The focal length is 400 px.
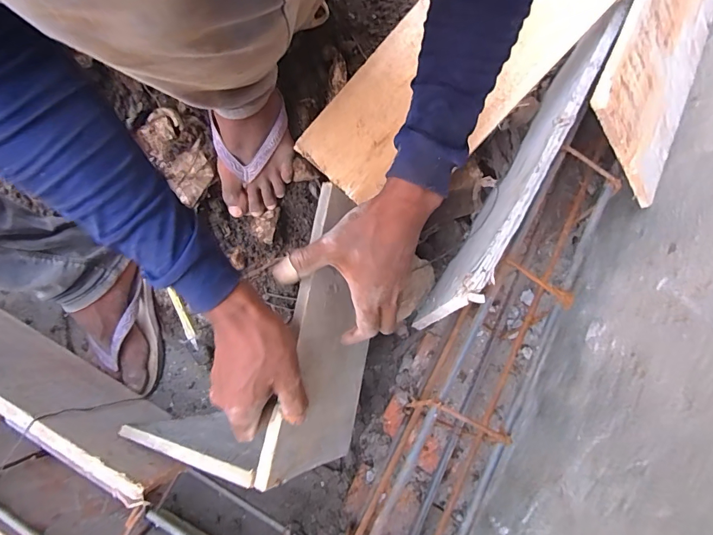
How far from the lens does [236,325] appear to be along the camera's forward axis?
1.078ft

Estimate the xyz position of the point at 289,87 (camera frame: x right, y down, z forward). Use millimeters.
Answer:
(-92, -247, 542)

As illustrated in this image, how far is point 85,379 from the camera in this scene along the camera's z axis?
0.519m

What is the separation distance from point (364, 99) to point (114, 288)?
43.5cm

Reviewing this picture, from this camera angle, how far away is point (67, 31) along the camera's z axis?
0.138 m

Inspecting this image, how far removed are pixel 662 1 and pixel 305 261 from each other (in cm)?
53.8

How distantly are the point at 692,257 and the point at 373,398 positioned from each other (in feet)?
1.412

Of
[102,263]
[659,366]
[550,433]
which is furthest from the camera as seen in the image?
[102,263]

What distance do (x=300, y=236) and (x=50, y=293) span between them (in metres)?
0.322

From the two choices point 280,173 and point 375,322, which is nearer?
point 375,322

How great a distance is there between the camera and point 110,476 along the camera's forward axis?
37.3 centimetres

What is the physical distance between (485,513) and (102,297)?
57.3 cm

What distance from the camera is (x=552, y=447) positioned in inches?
16.81

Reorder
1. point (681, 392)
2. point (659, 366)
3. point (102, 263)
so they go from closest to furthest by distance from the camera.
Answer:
point (681, 392) → point (659, 366) → point (102, 263)

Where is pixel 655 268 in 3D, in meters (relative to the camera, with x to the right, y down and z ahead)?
(0.308, 0.001, 0.407)

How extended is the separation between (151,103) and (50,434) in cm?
38.7

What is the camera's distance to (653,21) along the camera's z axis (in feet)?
1.535

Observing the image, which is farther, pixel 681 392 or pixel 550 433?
pixel 550 433

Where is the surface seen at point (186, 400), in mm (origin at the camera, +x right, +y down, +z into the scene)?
(-253, 198, 589)

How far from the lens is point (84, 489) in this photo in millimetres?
482

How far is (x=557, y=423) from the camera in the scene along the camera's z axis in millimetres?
440

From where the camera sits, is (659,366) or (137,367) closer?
(659,366)

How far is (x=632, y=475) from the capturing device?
0.993ft
